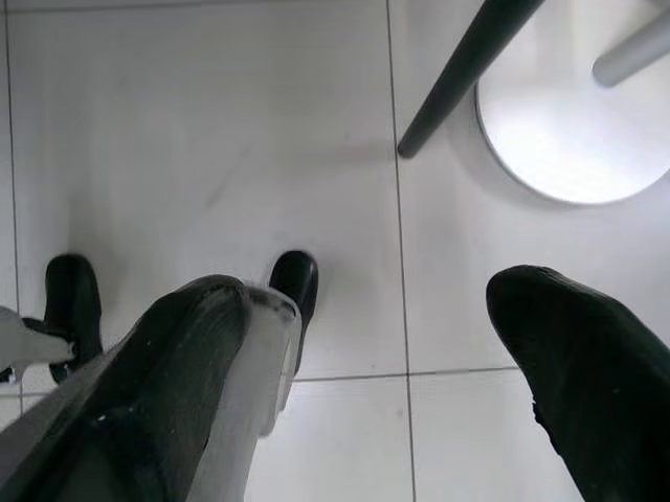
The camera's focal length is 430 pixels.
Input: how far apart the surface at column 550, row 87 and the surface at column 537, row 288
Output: 578mm.
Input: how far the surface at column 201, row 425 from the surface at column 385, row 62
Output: 611mm.
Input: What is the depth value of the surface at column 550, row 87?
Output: 560mm.
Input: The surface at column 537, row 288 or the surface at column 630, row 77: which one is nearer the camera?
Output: The surface at column 537, row 288.
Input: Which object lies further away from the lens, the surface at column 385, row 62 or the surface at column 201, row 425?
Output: The surface at column 385, row 62.
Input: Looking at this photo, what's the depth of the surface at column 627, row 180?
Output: 562mm.
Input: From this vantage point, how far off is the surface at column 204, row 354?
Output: 76mm.
